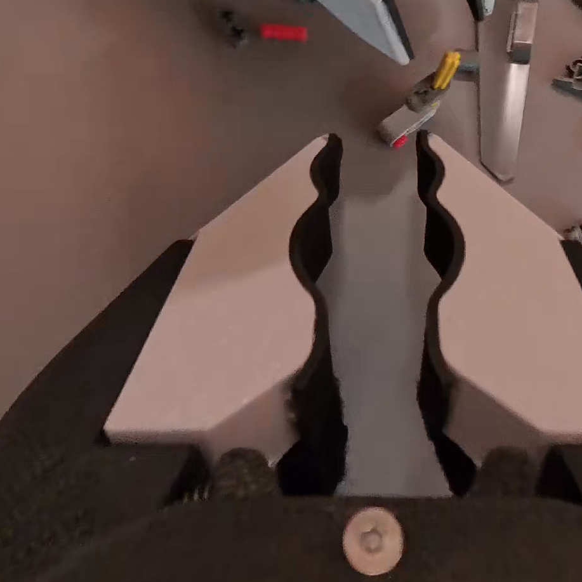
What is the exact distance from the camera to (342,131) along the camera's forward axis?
0.544ft

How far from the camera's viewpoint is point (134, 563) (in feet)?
0.19

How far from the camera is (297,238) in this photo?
0.314 ft

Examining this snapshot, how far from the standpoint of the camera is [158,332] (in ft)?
0.27

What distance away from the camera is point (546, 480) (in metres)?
0.07

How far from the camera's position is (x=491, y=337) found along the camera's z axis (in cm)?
7.4

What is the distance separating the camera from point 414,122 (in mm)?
158

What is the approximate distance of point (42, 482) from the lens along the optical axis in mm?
69
